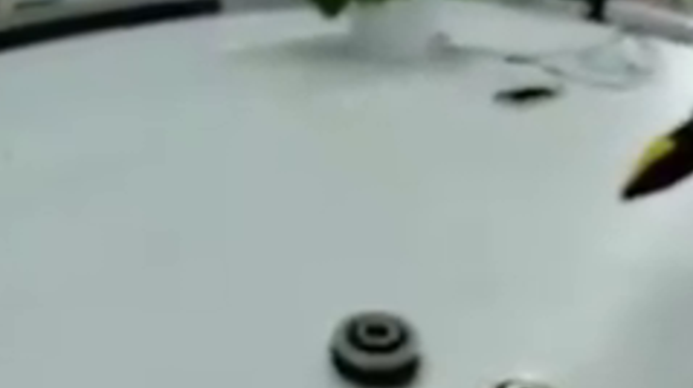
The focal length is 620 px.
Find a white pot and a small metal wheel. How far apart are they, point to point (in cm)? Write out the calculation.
White pot: at (395, 30), depth ≈ 95.0 cm
Small metal wheel: at (378, 346), depth ≈ 28.4 cm
Offset in the image plane ≈ 37.9 cm
Depth offset = 95.0 - 28.4 = 66.6 cm
Straight-line distance = sqrt(offset in the image plane^2 + depth offset^2) = sqrt(37.9^2 + 66.6^2) = 76.6 cm
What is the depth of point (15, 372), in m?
0.255
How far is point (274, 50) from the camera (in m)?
0.993
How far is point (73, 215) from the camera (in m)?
0.405
